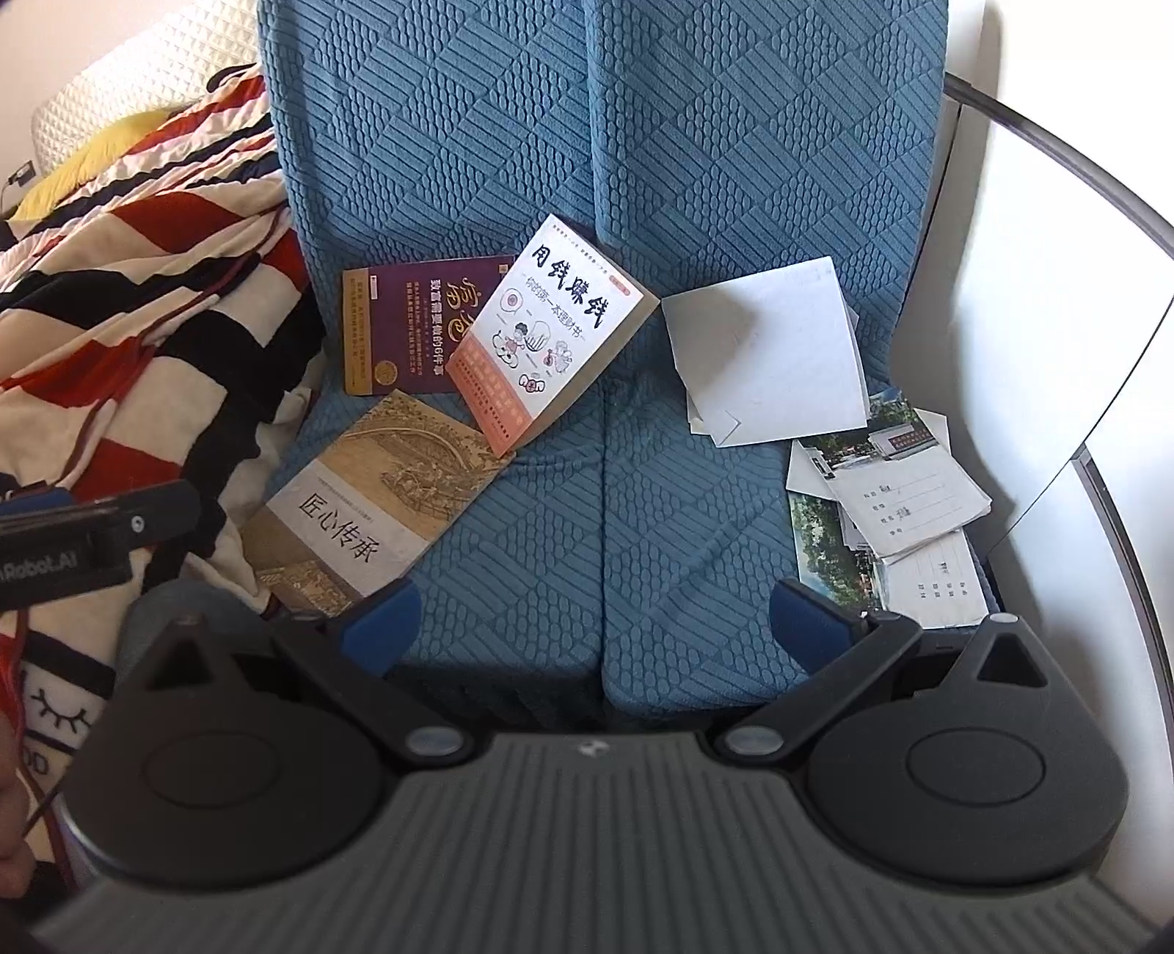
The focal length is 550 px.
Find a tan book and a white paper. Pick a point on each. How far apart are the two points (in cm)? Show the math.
Tan book: pixel (381, 494), depth ≈ 51.8 cm
White paper: pixel (764, 349), depth ≈ 53.6 cm
Gap in the image plane ≈ 41.5 cm
Depth gap = 53.6 - 51.8 = 1.8 cm
Distance = √(gap in the image plane² + depth gap²) = √(41.5² + 1.8²) = 41.5 cm
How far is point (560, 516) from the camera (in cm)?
50.0
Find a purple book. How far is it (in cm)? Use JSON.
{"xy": [405, 316], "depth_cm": 60.6}
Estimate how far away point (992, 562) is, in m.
0.53
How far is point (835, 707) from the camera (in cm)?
6.1
